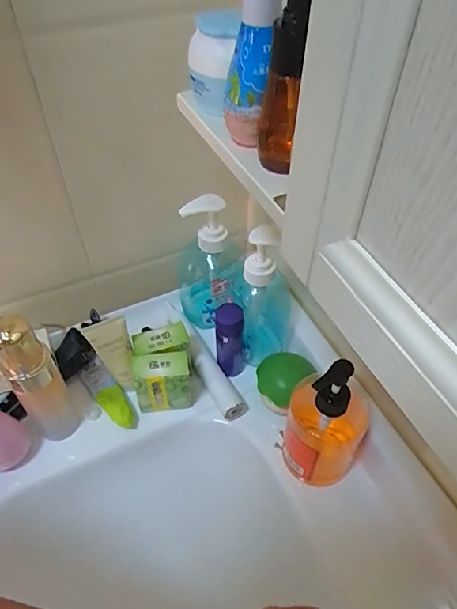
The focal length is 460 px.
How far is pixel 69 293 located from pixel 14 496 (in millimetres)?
251

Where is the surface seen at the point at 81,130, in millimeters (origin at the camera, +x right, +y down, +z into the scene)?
(-161, -191, 506)

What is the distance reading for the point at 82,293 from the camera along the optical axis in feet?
2.080

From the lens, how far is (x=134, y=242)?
695 millimetres

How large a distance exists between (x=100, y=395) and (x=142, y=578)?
196 mm

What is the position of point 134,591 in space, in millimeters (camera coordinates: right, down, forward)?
(-96, 293, 471)

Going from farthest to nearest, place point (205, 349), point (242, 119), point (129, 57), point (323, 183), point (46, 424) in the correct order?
point (205, 349) > point (46, 424) > point (129, 57) > point (242, 119) > point (323, 183)

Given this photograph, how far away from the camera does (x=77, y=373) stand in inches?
21.97

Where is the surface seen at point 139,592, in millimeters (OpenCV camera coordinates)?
(-91, 294, 471)

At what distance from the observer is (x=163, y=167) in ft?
1.970

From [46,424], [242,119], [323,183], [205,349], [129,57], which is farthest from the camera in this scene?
[205,349]

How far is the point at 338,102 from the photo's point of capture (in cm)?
18.8

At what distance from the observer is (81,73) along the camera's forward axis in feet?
1.398

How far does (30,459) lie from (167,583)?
0.195 metres

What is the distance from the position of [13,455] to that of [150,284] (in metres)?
0.306

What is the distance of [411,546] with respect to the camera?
44.3 centimetres

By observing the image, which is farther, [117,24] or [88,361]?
[88,361]

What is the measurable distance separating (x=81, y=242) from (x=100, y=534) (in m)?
0.382

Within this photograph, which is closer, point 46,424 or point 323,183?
point 323,183

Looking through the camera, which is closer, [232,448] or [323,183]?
[323,183]

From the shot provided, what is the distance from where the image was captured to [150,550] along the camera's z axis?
48.6cm

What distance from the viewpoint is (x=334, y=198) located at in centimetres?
21.3

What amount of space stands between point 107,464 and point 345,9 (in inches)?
18.58
